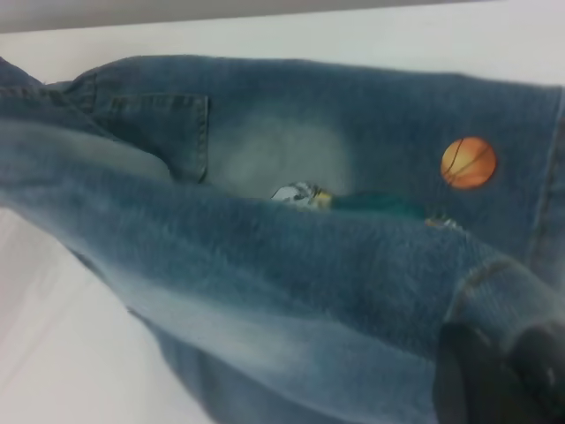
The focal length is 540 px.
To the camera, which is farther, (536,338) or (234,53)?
(234,53)

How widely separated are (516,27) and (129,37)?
382 mm

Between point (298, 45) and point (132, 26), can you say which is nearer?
point (298, 45)

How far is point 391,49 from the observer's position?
0.363 m

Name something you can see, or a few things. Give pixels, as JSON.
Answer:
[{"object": "leg", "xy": [291, 291]}]

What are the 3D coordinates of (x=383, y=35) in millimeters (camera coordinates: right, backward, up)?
(73, -372, 125)

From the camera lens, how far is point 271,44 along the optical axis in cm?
43.1

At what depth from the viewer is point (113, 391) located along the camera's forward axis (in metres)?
0.379

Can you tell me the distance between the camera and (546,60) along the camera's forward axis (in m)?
0.303

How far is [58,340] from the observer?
1.392ft

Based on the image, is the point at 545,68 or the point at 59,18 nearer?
the point at 545,68

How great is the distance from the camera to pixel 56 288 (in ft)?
1.466

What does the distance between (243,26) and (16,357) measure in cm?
33.2

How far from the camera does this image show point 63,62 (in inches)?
24.08

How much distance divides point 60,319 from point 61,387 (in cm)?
5.4

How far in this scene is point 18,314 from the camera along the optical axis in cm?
45.9

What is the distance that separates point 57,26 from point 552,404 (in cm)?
77.0

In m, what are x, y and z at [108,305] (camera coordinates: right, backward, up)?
(-0.129, -0.411, -0.067)
